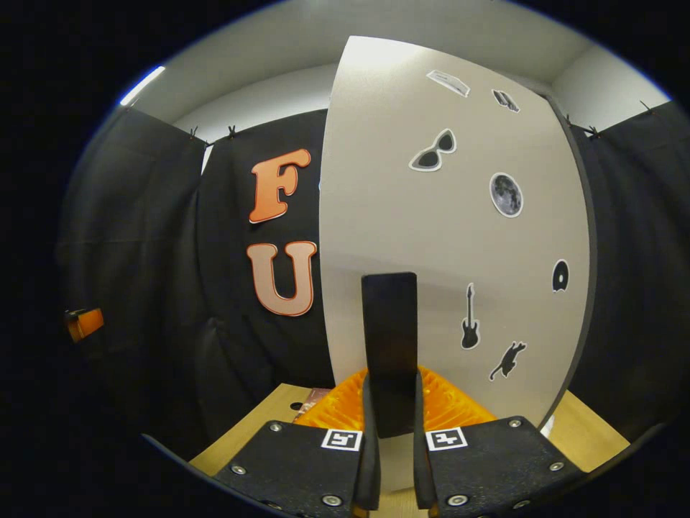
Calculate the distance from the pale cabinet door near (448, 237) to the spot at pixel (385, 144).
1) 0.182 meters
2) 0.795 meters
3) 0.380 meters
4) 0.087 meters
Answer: 4)
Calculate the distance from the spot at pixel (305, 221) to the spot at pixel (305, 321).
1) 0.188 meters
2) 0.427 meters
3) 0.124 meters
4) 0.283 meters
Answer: 2)
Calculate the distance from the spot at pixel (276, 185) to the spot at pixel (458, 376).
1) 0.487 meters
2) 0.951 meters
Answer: 2)
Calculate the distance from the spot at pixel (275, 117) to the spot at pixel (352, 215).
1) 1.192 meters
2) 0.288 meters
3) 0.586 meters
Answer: 1)
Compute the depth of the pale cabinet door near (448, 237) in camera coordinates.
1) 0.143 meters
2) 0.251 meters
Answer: 1)
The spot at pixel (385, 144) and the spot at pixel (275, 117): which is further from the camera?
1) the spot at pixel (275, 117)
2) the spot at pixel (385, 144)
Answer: 1)
